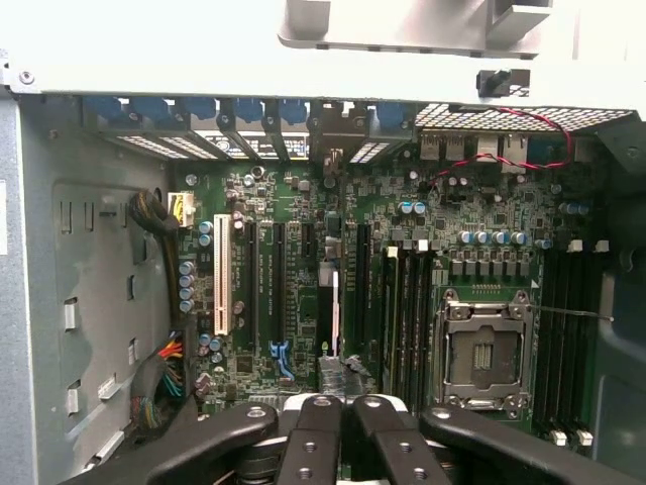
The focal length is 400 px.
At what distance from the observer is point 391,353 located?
0.299 m

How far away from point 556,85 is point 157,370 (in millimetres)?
247

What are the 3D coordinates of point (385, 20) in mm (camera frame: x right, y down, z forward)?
(47, -170, 296)

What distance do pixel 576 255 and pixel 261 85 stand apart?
27.4 cm

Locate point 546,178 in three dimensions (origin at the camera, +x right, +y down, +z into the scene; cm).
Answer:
(16.9, -5.2, 29.6)

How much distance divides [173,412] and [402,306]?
17.2 cm

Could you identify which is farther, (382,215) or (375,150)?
(382,215)

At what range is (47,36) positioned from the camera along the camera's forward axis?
13.3 cm

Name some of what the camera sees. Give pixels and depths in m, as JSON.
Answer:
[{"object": "processor socket", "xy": [482, 350], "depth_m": 0.304}, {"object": "gpu", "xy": [335, 304], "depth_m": 0.224}]

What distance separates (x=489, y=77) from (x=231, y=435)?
14.0 cm

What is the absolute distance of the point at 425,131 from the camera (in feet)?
0.862

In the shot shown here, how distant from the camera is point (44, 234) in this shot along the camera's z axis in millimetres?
157

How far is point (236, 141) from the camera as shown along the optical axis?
209 mm

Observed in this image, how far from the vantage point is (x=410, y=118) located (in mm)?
181

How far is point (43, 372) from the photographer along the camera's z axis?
15.7 cm

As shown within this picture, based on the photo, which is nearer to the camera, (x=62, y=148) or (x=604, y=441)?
(x=62, y=148)

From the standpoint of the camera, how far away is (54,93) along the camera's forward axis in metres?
0.138

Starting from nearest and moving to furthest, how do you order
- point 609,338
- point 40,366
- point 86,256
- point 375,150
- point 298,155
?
1. point 40,366
2. point 86,256
3. point 375,150
4. point 298,155
5. point 609,338
